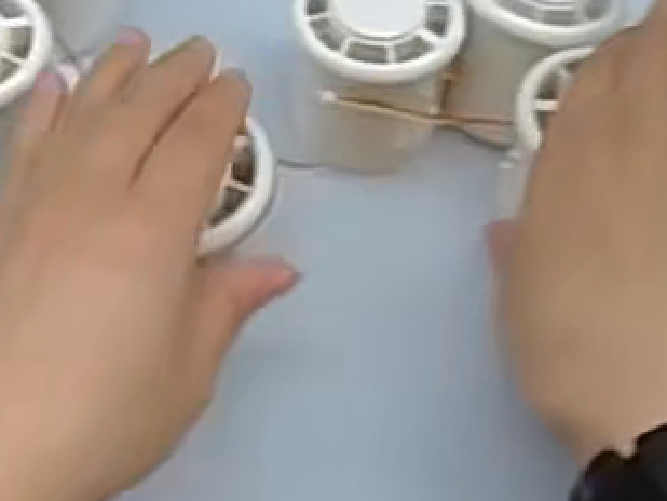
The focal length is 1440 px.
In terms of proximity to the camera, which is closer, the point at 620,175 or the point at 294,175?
the point at 620,175

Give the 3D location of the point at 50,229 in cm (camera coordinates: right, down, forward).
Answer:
(-7.2, -0.5, 36.5)

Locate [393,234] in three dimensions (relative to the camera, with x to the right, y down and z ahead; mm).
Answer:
(20, -6, 488)

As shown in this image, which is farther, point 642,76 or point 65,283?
point 642,76

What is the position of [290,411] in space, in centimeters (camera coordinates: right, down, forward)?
(-1.4, 5.3, 47.4)

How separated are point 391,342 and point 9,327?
166 millimetres

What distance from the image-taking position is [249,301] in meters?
0.41

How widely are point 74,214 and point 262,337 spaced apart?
125 mm

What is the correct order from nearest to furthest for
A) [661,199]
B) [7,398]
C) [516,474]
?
[7,398], [661,199], [516,474]

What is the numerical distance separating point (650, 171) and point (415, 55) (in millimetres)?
102

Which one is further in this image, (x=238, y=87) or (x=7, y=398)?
(x=238, y=87)

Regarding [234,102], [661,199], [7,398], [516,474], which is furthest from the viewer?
[516,474]

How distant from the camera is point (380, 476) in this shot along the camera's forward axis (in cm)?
46.9

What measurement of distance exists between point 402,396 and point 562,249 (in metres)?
0.11

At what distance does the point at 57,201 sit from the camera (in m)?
0.37

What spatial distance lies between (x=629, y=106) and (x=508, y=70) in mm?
70

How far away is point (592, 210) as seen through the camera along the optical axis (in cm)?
38.5

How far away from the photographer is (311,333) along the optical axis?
481mm

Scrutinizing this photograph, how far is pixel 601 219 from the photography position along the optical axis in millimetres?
381

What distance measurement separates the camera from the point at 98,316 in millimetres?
354

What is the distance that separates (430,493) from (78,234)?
16.3 centimetres

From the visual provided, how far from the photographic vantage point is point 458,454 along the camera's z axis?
472 millimetres

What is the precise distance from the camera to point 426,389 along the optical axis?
1.573 feet
